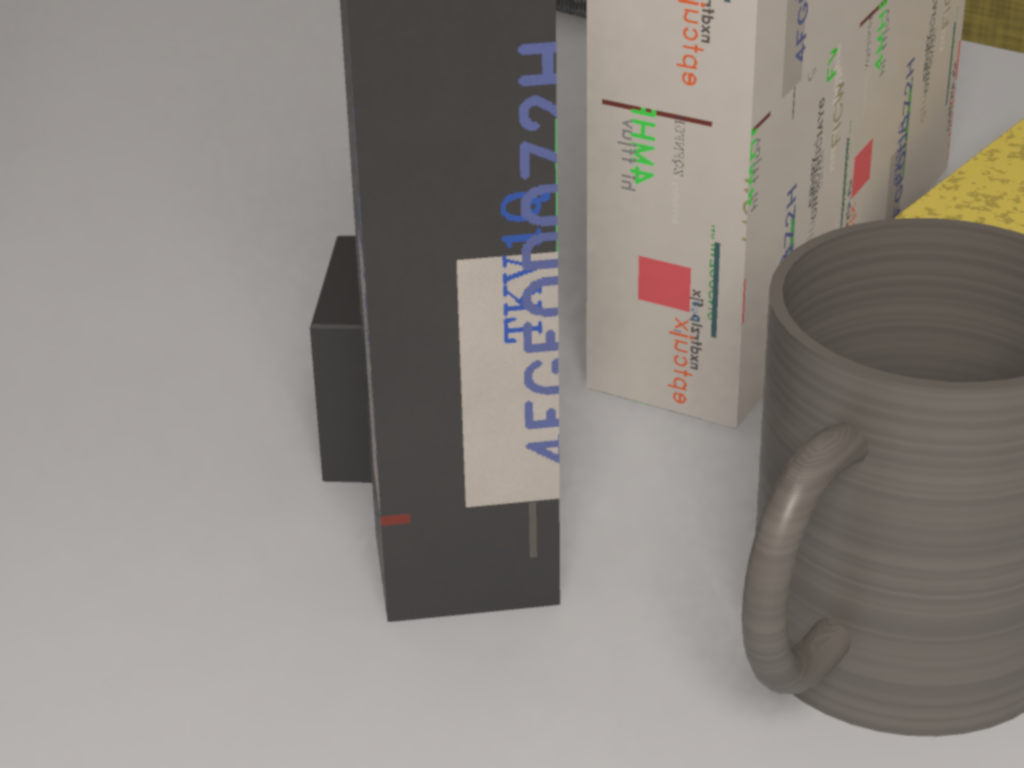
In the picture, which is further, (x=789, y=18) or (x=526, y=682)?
(x=789, y=18)

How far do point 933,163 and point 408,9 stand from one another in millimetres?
329

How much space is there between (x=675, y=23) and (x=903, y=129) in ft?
0.52

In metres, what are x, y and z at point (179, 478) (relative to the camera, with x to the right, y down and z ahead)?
(-0.095, 0.027, 0.583)

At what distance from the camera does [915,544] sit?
18.00 inches

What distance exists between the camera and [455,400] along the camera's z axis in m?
0.49

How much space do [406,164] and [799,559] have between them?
5.11 inches

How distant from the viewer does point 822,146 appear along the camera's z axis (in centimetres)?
60.4

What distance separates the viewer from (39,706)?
0.50 metres

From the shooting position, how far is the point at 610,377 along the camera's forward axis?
0.61 m

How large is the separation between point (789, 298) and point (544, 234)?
2.43 inches

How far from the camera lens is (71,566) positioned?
0.55 metres

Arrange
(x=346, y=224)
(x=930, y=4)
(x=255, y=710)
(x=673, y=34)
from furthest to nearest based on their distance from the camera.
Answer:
1. (x=346, y=224)
2. (x=930, y=4)
3. (x=673, y=34)
4. (x=255, y=710)

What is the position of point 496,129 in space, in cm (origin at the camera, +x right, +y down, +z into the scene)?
(-0.3, -5.7, 45.6)

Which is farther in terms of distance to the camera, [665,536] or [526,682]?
[665,536]

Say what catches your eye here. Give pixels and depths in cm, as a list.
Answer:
- mug [900, 476]: 44.9 cm

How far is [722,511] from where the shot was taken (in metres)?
0.56

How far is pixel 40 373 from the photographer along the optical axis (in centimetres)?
63.2
